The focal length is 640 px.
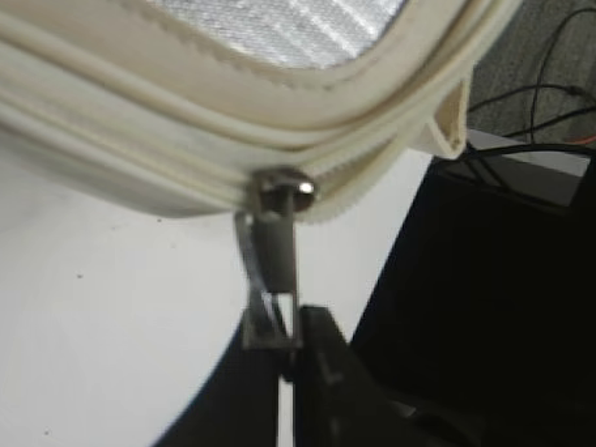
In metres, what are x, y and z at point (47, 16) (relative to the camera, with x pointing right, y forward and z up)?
(-0.036, 0.090, 0.030)

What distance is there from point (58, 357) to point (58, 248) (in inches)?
1.51

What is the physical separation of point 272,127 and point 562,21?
1579 millimetres

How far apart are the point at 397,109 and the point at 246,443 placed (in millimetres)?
65

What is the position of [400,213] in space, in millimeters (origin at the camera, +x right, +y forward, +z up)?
(45, 286, 4)

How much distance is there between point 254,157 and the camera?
106mm

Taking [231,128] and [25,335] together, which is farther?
[25,335]

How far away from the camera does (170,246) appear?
0.242 m

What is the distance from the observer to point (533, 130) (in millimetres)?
1460

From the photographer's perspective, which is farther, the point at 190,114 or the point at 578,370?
the point at 578,370

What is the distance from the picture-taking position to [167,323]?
24.4 cm

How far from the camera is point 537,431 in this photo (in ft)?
1.582

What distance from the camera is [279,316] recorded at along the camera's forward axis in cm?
11.0

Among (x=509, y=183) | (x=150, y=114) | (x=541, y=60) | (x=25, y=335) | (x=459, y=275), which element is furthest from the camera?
(x=541, y=60)

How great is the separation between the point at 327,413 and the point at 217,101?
5.0 cm

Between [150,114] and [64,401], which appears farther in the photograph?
[64,401]

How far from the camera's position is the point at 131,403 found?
0.241m

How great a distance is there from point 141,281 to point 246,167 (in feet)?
0.475

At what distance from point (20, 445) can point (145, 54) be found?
0.180 metres

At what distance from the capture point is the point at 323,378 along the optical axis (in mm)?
92

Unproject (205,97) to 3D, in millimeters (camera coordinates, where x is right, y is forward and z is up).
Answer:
(-15, 101, 20)

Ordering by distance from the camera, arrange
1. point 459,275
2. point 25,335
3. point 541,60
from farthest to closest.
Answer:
point 541,60, point 459,275, point 25,335

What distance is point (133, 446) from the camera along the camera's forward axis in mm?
242
